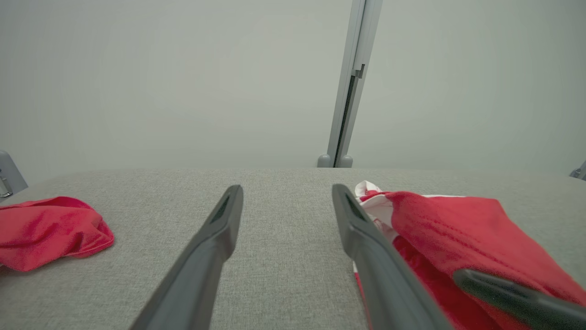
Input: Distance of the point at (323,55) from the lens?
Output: About 56.4 cm
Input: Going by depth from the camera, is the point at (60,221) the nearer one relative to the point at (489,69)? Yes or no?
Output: Yes
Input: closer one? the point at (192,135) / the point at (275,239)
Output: The point at (275,239)
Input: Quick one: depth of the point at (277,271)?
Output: About 19.5 cm
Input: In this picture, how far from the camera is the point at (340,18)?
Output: About 52.4 cm
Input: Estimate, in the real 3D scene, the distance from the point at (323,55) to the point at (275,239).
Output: About 51.1 cm
